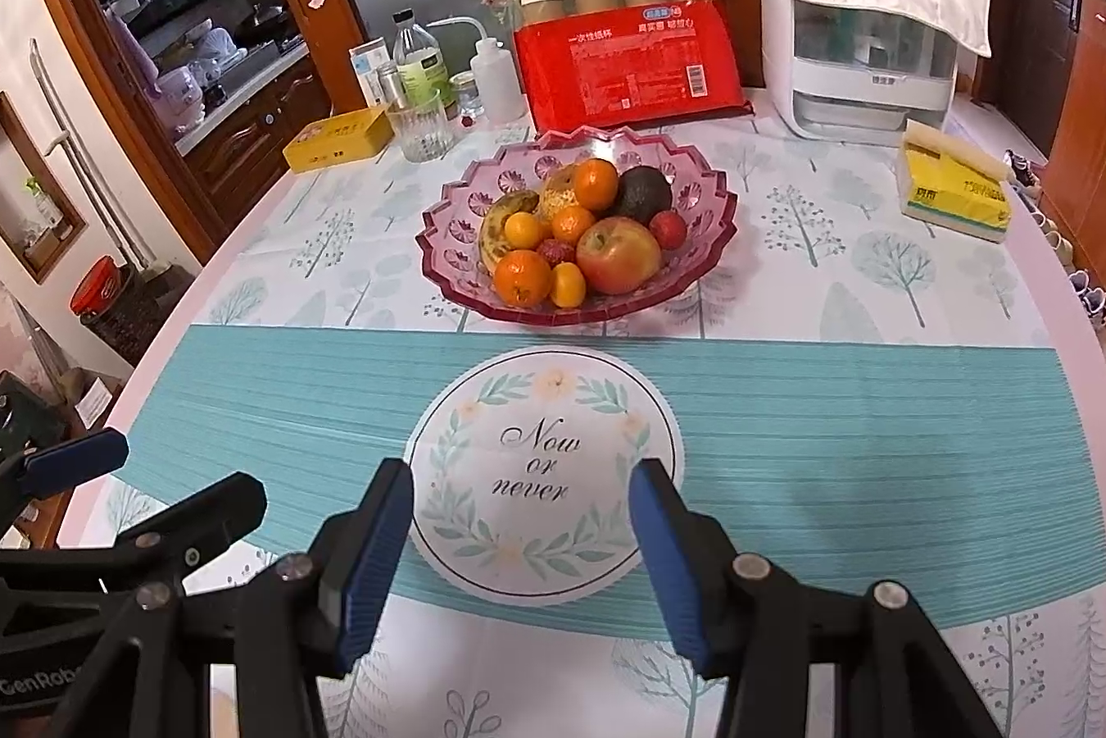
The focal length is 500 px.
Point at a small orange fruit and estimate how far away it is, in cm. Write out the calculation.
Pixel: (520, 279)
Edge pixels: (493, 278), (552, 278)
Span in the image = 552 − 493 = 59 px
Real span ≈ 4.6 cm
Depth = focal length × real span / span in the image = 500 × 4.6 / 59 = 39.0 cm
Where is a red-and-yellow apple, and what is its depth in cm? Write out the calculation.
Pixel: (616, 252)
Edge pixels: (586, 279), (648, 230)
Span in the image = √((648 − 586)² + (279 − 230)²) = 79 px
Real span ≈ 6.3 cm
Depth = focal length × real span / span in the image = 500 × 6.3 / 79 = 39.9 cm
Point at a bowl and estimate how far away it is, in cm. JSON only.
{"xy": [703, 197], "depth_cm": 41.7}
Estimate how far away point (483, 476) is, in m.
0.350
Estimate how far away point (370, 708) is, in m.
0.250
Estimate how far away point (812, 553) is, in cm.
25.8
